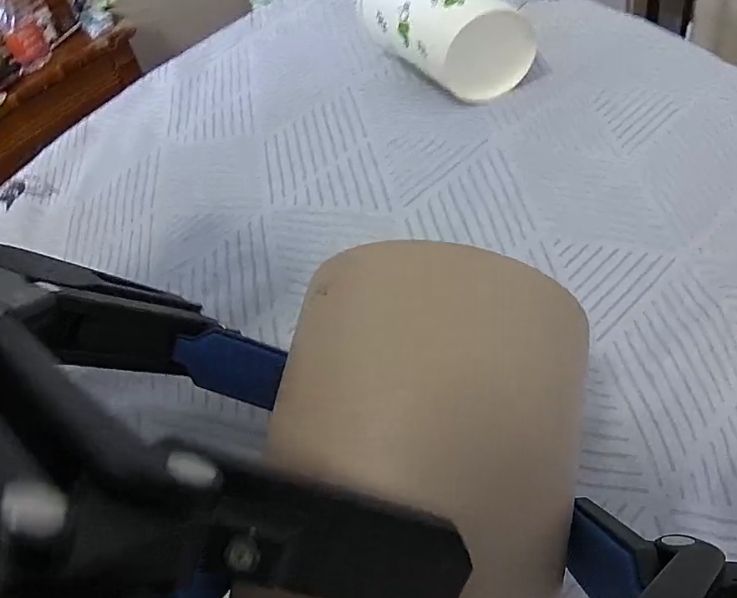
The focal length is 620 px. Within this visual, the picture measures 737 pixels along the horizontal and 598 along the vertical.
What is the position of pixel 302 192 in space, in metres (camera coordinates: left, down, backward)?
(0.030, -0.049, -0.279)

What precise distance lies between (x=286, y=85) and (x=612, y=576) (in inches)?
12.28

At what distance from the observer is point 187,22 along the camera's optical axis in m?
1.36

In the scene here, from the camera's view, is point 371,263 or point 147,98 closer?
point 371,263

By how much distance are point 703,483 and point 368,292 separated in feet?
0.42

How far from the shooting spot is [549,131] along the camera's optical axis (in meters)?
0.28

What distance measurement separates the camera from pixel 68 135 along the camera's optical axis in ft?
1.15

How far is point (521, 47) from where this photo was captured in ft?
0.92

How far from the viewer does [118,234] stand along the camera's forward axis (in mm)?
288

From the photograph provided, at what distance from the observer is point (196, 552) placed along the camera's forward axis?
73 millimetres

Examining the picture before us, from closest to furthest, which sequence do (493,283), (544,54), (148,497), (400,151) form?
(148,497)
(493,283)
(400,151)
(544,54)

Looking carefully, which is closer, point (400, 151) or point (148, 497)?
point (148, 497)

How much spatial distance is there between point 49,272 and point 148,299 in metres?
0.03

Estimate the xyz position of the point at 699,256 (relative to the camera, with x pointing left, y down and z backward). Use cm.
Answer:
(-13.0, -2.0, -22.1)

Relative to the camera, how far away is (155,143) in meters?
0.33

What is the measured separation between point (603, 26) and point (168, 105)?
10.48 inches

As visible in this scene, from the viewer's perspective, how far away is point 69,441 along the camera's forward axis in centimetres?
7.6

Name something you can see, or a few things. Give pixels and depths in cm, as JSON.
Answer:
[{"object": "white patterned tablecloth", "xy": [688, 223], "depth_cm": 23.2}, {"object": "white leaf-print cup", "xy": [445, 18], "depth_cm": 26.4}]
